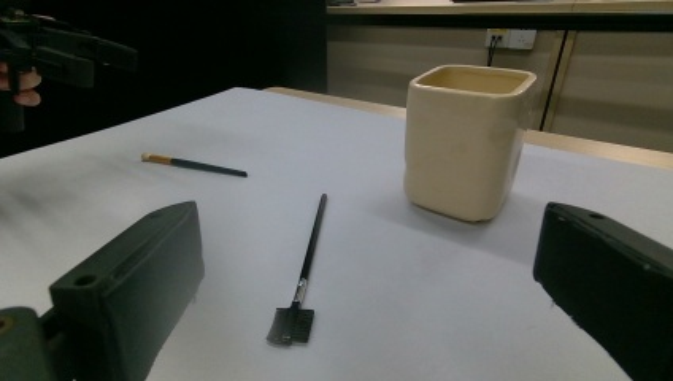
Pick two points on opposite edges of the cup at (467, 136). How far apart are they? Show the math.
True size ~ 13.4 cm
Opposite edges: (460, 219), (473, 66)
Size in the image = sqrt((473 - 460)**2 + (219 - 66)**2) = 154 px
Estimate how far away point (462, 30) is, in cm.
137.9
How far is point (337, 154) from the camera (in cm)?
41.8
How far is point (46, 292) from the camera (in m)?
0.245
